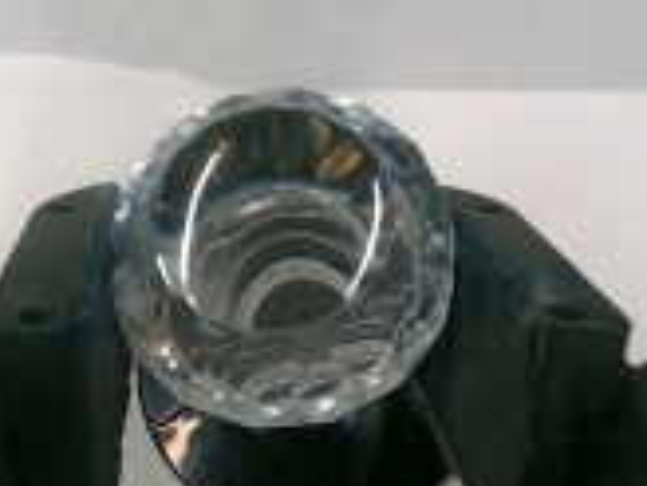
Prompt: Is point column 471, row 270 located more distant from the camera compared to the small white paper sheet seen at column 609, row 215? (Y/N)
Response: N

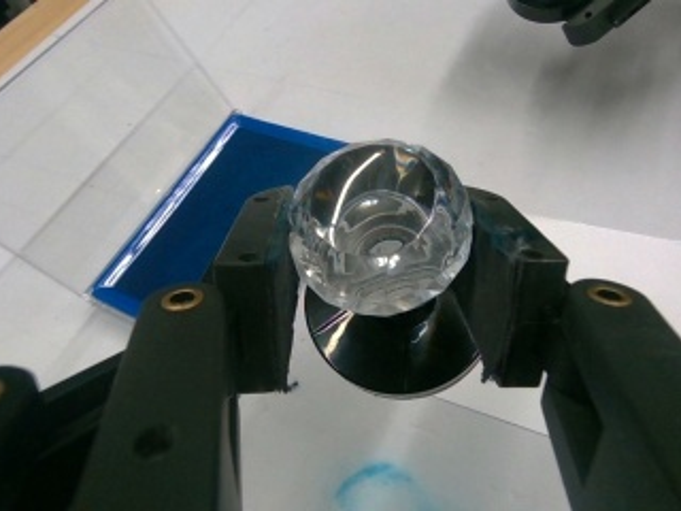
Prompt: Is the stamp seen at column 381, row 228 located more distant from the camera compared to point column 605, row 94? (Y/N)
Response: N

